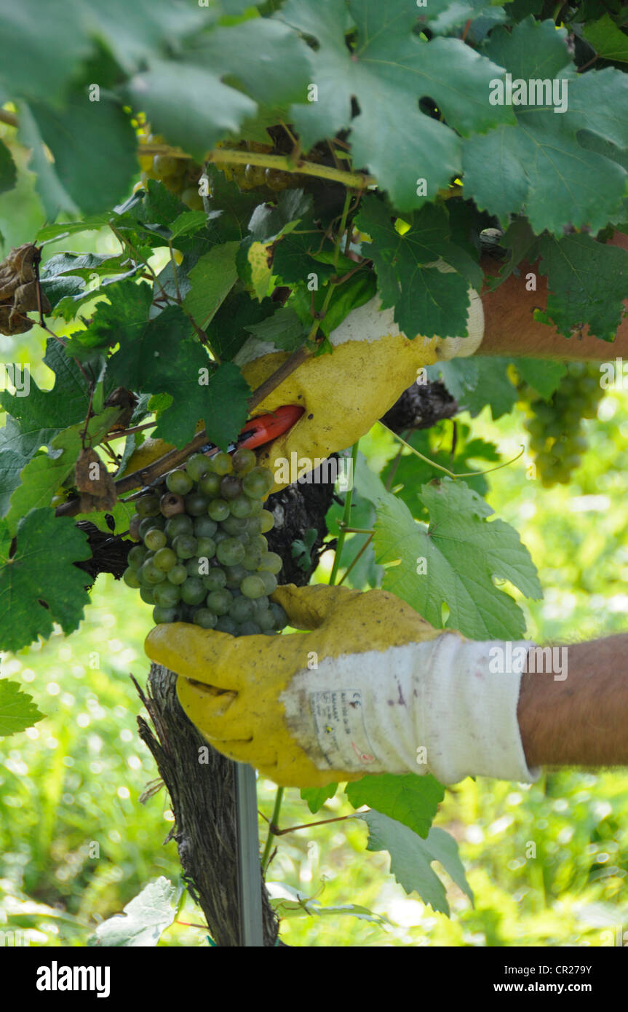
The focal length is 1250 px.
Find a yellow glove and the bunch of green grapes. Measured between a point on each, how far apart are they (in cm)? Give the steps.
Yellow glove: pixel (339, 386), depth ≈ 77.6 cm
Bunch of green grapes: pixel (207, 547), depth ≈ 70.8 cm
Difference in the image plane ≈ 12.4 cm
Depth difference = 77.6 - 70.8 = 6.8 cm
Total distance = √(difference in the image plane² + depth difference²) = √(12.4² + 6.8²) = 14.1 cm
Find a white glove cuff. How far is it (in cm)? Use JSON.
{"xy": [415, 710], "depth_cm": 70.4}
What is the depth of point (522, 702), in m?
0.695
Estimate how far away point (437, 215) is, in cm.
71.4
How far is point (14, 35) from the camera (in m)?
0.453
